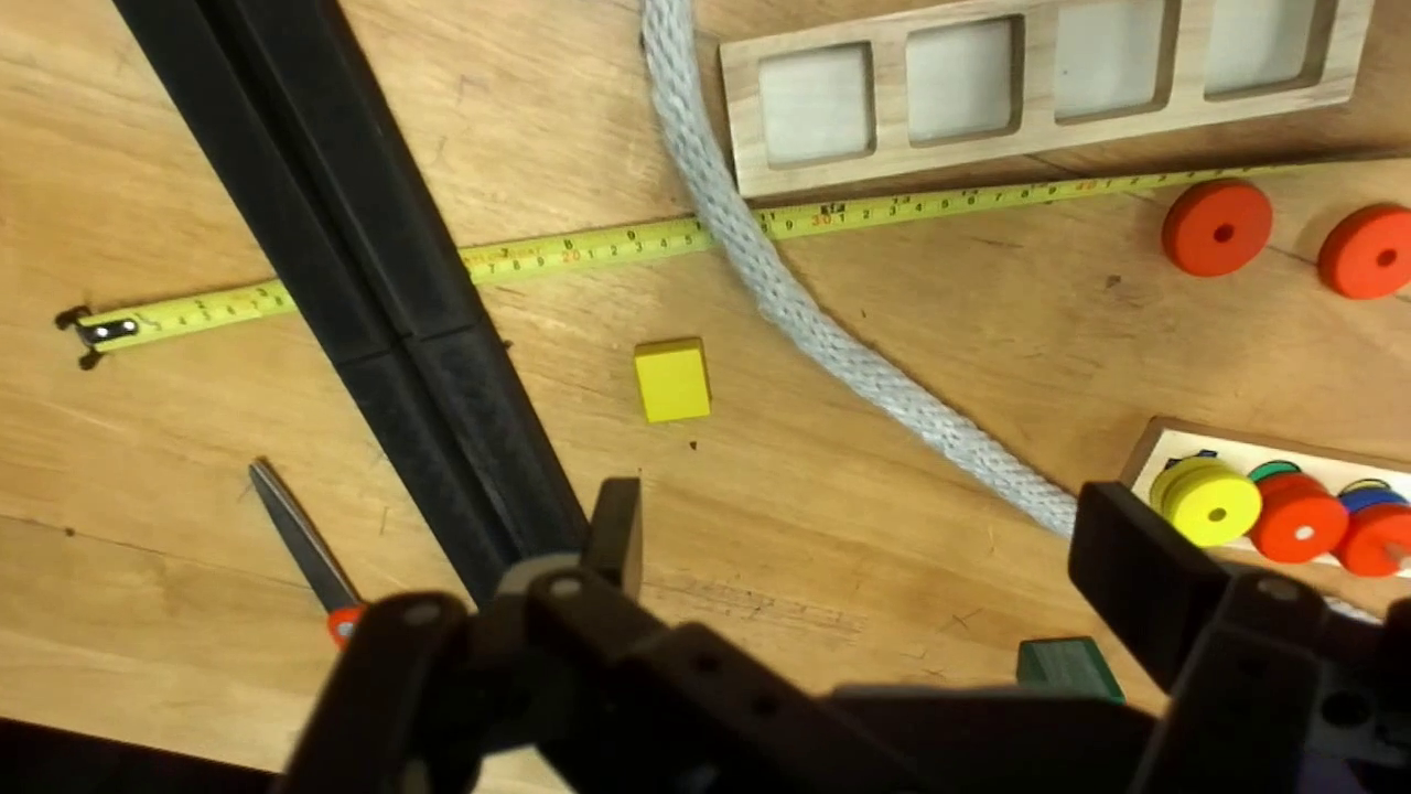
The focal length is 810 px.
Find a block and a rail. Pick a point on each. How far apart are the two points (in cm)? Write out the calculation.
Block: at (672, 382), depth ~ 33.5 cm
Rail: at (386, 291), depth ~ 31.5 cm
Gap in the image plane ~ 11.6 cm
Depth gap = 33.5 - 31.5 = 2.0 cm
Straight-line distance = sqrt(gap in the image plane**2 + depth gap**2) = sqrt(11.6**2 + 2.0**2) = 11.8 cm
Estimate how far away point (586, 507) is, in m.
0.378
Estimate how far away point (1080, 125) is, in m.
0.285
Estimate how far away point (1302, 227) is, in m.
0.311
